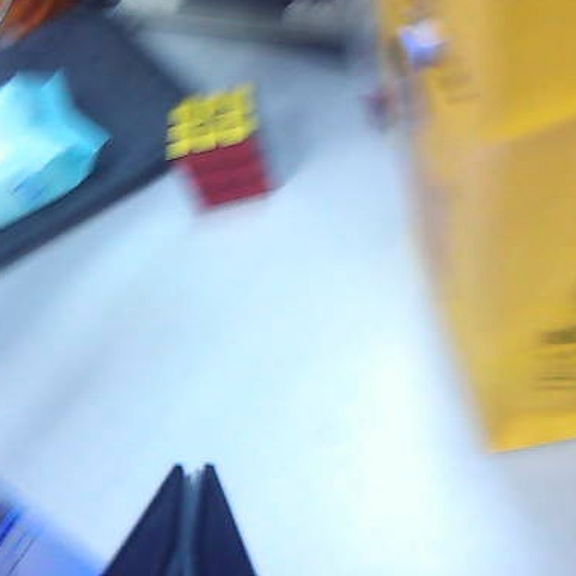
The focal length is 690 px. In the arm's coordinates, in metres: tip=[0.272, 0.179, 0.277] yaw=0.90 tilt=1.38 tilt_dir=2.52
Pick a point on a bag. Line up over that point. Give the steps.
Bag: at (538, 119)
Going straight down, the gripper lands: below the image
Gap right in the image ≈ 0.077 m
Gap up in the image ≈ 0.115 m
Image right, in the arm's axes = (cos(yaw), sin(yaw)) = (cos(0.90), sin(0.90)) = (0.622, 0.783)
Image up, in the arm's axes = (-sin(yaw), cos(yaw)) = (-0.783, 0.622)
Move = gap right · image right + gap up · image up = 0.077 · (0.622, 0.783) + 0.115 · (-0.783, 0.622) = (-0.042, 0.132) m
Target = tip + move = (0.272, 0.179) + (-0.042, 0.132) = (0.230, 0.311) m
Distance to move = √((-0.042)² + 0.132²) = 0.139 m
Lined up before moving (within 0.02 m)? 0.139 ≥ 0.02, so no
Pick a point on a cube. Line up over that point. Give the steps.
Cube: at (220, 144)
Going straight down, the gripper lands: below the image
Gap right in the image ≈ -0.070 m
Gap up in the image ≈ 0.325 m
Image right, in the arm's axes = (cos(yaw), sin(yaw)) = (cos(0.90), sin(0.90)) = (0.622, 0.783)
Image up, in the arm's axes = (-sin(yaw), cos(yaw)) = (-0.783, 0.622)
Move = gap right · image right + gap up · image up = -0.070 · (0.622, 0.783) + 0.325 · (-0.783, 0.622) = (-0.298, 0.147) m
Target = tip + move = (0.272, 0.179) + (-0.298, 0.147) = (-0.026, 0.326) m
Distance to move = √((-0.298)² + 0.147²) = 0.332 m
Lined up before moving (within 0.02 m)? 0.332 ≥ 0.02, so no
